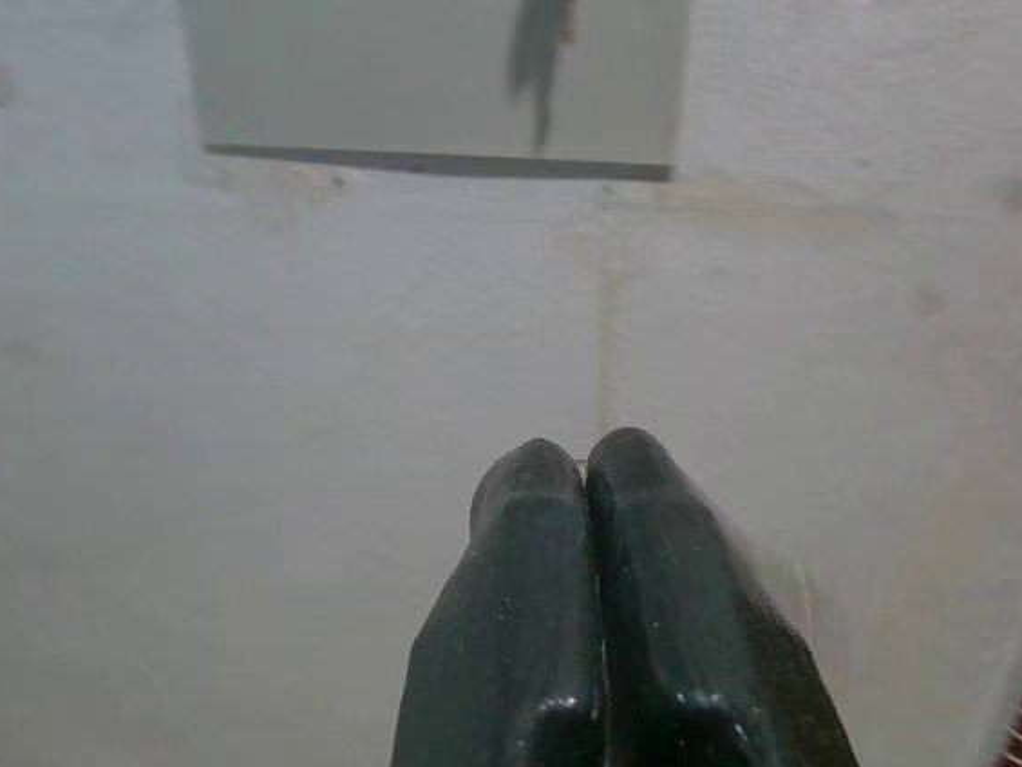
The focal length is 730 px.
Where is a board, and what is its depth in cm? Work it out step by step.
Position in the image: (436, 82)
Edges: (192, 90), (681, 90)
Size in pixels = 681 - 192 = 489 px
Physical size ≈ 29.0 cm
Depth = focal length · physical size / size in pixels = 730 · 29.0 / 489 = 43.3 cm
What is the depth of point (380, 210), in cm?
44.3
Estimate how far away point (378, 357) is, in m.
0.486
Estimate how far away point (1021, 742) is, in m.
0.482
